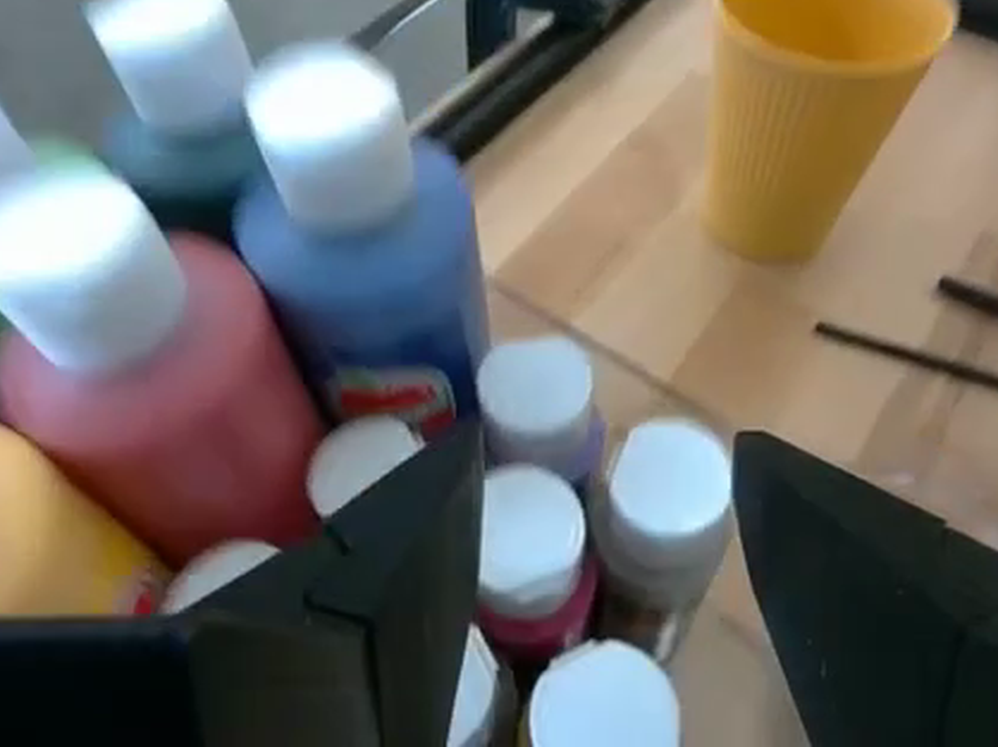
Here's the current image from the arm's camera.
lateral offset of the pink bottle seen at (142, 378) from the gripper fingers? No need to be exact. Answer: About 8 centimeters to the left.
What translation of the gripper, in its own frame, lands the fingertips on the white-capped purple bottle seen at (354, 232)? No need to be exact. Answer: Approximately 5 centimeters to the left, 2 centimeters up and 5 centimeters forward.
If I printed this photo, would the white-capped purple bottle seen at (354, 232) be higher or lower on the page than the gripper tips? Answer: The white-capped purple bottle seen at (354, 232) is higher in the photo.
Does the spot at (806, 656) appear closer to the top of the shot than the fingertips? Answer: No.
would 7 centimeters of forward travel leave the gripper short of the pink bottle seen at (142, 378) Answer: no
